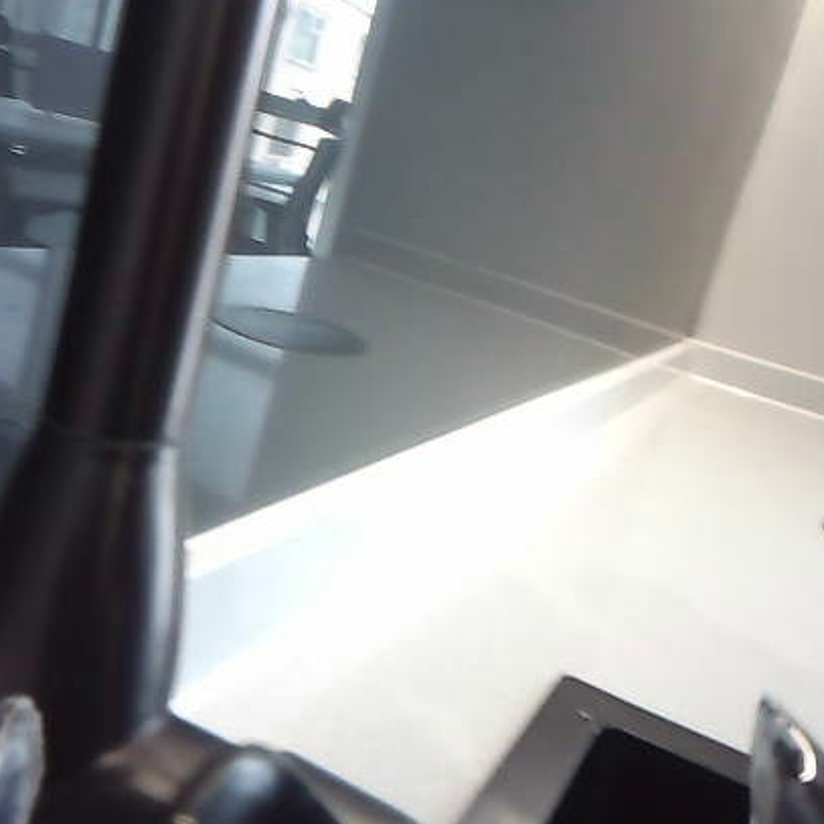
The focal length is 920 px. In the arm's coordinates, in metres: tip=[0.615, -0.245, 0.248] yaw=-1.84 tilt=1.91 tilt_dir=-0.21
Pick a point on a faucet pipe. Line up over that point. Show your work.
Faucet pipe: at (148, 284)
Where the gripper would land: below the picture
Gap right in the picture: about -0.051 m
Gap up in the picture: about 0.060 m
Picture right, in the arm's axes = (cos(yaw), sin(yaw)) = (cos(-1.84), sin(-1.84)) = (-0.266, -0.964)
Picture up, in the arm's axes = (-sin(yaw), cos(yaw)) = (0.964, -0.266)
Move = gap right * picture right + gap up * picture up = -0.051 * (-0.266, -0.964) + 0.060 * (0.964, -0.266) = (0.071, 0.033) m
Target = tip + move = (0.615, -0.245) + (0.071, 0.033) = (0.686, -0.212) m
Distance to move = sqrt(0.071^2 + 0.033^2) = 0.078 m
Lined up before moving (within 0.02 m)? 0.078 >= 0.02, so no
